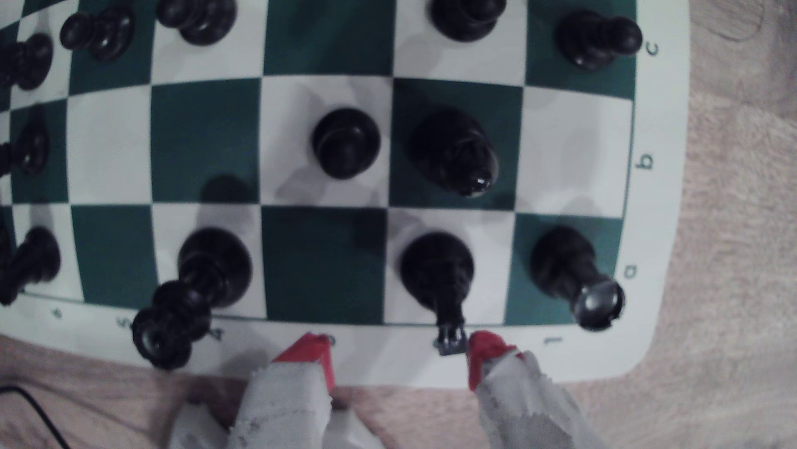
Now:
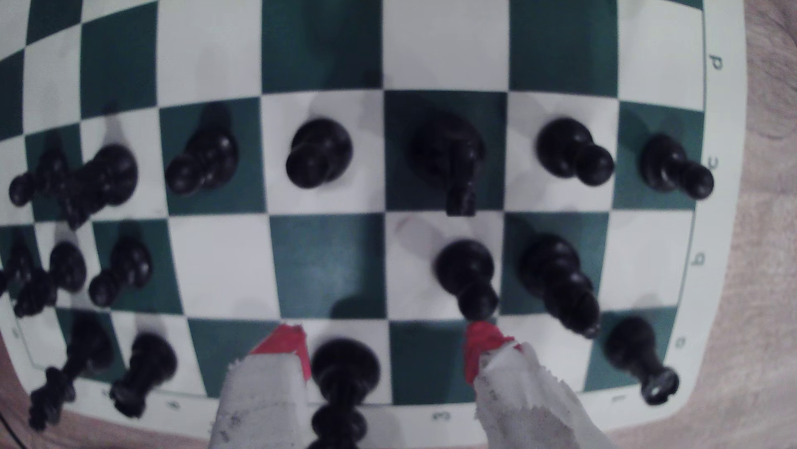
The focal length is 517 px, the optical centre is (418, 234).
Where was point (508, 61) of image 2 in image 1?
out of view
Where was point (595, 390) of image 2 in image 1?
[519, 325]
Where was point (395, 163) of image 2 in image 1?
[275, 24]
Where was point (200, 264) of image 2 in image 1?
[87, 143]
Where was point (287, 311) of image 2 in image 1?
[158, 194]
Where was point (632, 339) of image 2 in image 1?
[561, 249]
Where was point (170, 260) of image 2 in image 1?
[63, 143]
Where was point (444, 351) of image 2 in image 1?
[325, 250]
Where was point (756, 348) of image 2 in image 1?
[730, 297]
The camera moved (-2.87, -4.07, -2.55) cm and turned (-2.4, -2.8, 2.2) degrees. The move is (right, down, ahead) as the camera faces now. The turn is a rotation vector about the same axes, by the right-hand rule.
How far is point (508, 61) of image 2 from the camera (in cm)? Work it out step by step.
In image 1: out of view, so can't triangulate
Depth by eye: about 14.1 cm
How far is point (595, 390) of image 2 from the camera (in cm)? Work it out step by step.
In image 1: (519, 325)
Lens distortion: too large to triangulate
Depth by eye: about 18.3 cm
